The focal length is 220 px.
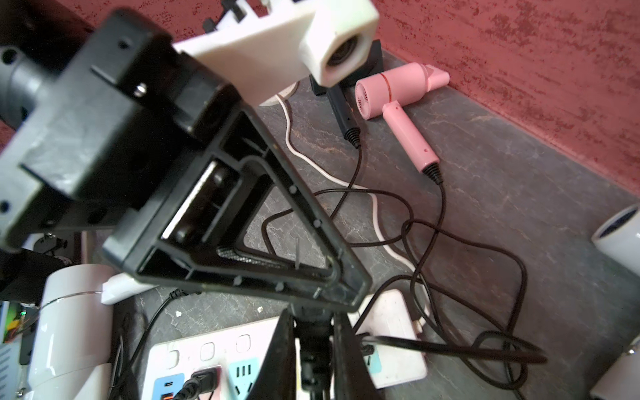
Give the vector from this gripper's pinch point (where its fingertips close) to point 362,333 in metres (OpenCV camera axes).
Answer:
(0.050, 0.087, 0.146)

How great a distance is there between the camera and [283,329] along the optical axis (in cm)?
8.0

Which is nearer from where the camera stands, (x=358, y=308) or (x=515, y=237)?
(x=358, y=308)

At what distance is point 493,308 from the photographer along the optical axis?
261 millimetres

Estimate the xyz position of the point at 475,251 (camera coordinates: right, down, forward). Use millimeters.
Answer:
(210, 67, 294)

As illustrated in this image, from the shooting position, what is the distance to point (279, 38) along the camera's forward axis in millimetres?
92

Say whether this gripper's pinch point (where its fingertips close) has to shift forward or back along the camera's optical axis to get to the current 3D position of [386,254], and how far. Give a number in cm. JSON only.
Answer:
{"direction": "forward", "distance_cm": 21.3}

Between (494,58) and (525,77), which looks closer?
(525,77)

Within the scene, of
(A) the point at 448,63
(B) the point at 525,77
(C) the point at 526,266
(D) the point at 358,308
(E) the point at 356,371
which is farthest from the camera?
(A) the point at 448,63

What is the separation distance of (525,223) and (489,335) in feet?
0.500

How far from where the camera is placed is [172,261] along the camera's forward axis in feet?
0.245

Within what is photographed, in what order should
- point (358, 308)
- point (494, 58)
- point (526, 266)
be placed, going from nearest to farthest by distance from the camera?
point (358, 308)
point (526, 266)
point (494, 58)

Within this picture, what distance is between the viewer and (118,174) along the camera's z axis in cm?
6.1

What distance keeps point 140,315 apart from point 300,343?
13.78 inches

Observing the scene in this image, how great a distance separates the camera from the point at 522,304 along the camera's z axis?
0.259 m

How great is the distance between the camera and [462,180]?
1.142 ft

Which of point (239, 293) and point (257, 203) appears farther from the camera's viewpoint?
point (257, 203)

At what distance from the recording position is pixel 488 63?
15.68 inches

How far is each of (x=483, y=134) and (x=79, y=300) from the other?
0.649m

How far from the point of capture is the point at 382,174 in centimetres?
37.4

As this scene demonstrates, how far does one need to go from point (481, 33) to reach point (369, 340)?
48.3cm

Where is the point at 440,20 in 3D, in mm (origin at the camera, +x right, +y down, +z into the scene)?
(241, -316, 432)

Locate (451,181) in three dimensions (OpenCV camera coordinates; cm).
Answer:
(21.1, -2.1, 35.0)

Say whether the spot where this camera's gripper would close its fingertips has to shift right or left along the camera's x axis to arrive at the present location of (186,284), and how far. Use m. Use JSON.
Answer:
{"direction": "left", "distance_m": 0.043}

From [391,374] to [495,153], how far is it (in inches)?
13.60

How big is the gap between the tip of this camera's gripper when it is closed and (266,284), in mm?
31

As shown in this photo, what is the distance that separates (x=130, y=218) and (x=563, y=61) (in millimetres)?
509
